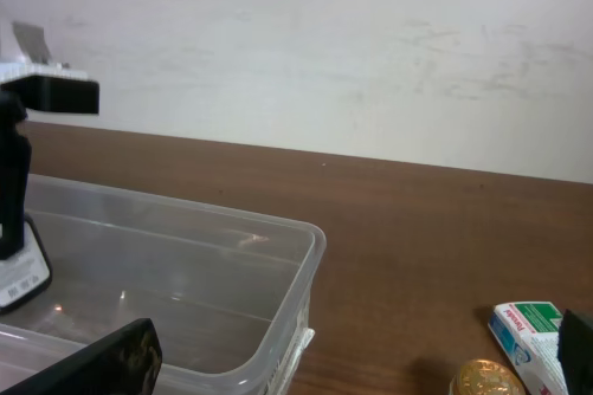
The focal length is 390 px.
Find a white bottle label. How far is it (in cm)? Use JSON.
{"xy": [13, 276], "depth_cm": 26.0}
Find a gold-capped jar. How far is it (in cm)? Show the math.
Position in the image: (487, 390)
Edges: (450, 386), (522, 386)
Size in the image = 522 - 450 = 72 px
Actual size ~ 4.2 cm
Distance = focal length * actual size / size in the image = 390 * 4.2 / 72 = 22.8 cm
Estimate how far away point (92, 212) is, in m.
0.307
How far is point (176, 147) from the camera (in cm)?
63.0
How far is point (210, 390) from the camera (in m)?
0.163
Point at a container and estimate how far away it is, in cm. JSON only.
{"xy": [200, 266], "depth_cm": 30.7}
